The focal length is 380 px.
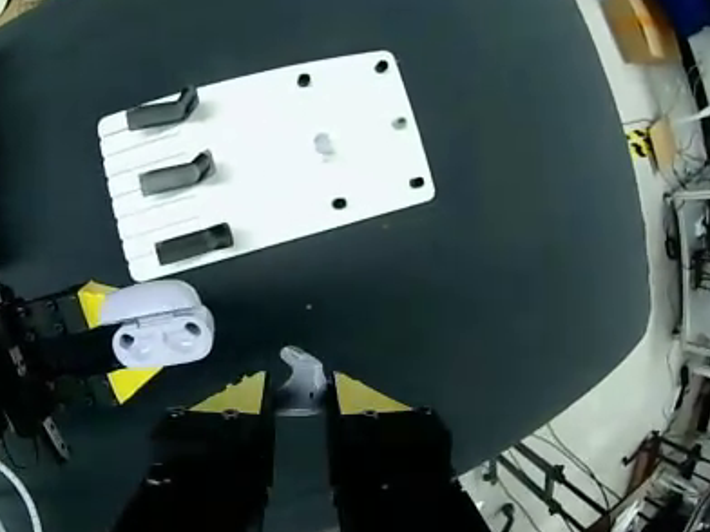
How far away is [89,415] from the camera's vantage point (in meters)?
0.308

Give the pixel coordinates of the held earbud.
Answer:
(297, 371)

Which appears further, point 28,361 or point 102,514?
point 102,514

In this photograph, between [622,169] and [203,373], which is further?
[622,169]

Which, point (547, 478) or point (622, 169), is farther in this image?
point (547, 478)

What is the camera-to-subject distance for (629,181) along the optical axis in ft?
1.551

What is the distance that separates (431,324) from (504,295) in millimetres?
97

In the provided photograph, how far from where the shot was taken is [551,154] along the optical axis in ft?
1.377

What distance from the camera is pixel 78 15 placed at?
259 millimetres

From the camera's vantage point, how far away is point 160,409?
328 mm

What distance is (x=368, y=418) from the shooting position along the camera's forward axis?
91 mm

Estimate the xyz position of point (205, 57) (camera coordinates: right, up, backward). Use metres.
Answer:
(-0.138, 0.200, -0.304)

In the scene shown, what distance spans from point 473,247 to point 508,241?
4.9cm

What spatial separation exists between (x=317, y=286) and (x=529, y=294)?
10.13 inches

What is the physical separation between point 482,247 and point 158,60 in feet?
1.267

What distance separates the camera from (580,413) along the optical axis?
1.579m

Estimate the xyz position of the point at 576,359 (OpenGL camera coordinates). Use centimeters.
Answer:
(31.9, -13.7, -47.0)

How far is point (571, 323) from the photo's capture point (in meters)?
0.457
